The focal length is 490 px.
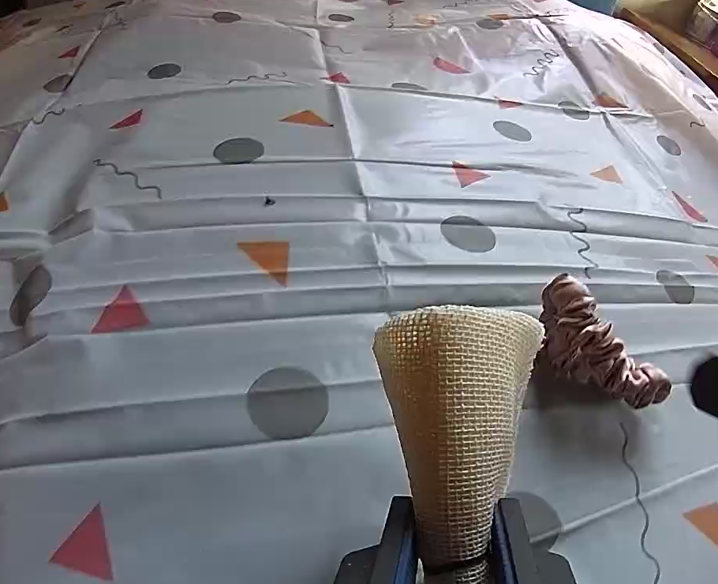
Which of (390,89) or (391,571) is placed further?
(390,89)

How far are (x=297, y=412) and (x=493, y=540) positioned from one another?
0.321 ft

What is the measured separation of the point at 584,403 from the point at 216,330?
0.536ft

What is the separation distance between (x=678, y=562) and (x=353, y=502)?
13.9 centimetres

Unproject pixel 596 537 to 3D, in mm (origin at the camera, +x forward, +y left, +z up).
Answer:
(153, -90, -93)

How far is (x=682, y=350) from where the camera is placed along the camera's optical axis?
0.227 meters

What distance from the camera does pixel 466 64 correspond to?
1.440 ft

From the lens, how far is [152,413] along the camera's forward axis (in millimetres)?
168

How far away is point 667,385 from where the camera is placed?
0.583 ft

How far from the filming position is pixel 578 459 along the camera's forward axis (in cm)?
17.7

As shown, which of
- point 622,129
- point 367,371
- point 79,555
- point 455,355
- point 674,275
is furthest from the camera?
point 622,129

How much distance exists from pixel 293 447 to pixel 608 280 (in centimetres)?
19.8

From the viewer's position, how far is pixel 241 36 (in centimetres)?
43.2

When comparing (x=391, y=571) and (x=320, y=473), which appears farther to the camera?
(x=320, y=473)

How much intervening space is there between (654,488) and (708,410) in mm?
75

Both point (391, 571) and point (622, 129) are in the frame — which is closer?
point (391, 571)

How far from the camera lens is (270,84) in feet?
1.165

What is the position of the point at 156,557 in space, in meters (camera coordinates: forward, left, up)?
(0.133, 0.071, -0.082)

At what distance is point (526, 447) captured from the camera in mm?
178

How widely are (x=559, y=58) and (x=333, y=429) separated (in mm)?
464

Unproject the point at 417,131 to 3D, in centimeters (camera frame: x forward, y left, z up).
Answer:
(32.7, -3.7, 11.4)

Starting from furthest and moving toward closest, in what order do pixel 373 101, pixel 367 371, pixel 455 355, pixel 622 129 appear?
pixel 622 129 > pixel 373 101 > pixel 367 371 > pixel 455 355

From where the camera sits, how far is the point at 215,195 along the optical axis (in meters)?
0.255
